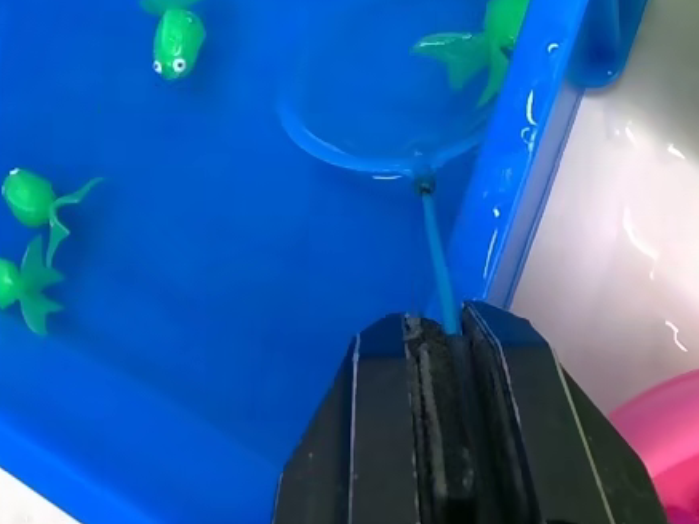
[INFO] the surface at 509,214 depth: 10.9 centimeters
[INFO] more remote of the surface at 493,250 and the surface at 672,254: the surface at 672,254
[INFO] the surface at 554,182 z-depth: 18.0 centimeters
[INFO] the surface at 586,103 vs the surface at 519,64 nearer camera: the surface at 519,64
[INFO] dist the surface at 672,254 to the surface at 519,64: 9.0 centimeters
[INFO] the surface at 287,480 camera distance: 6.3 centimeters
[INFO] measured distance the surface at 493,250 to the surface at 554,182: 8.1 centimeters
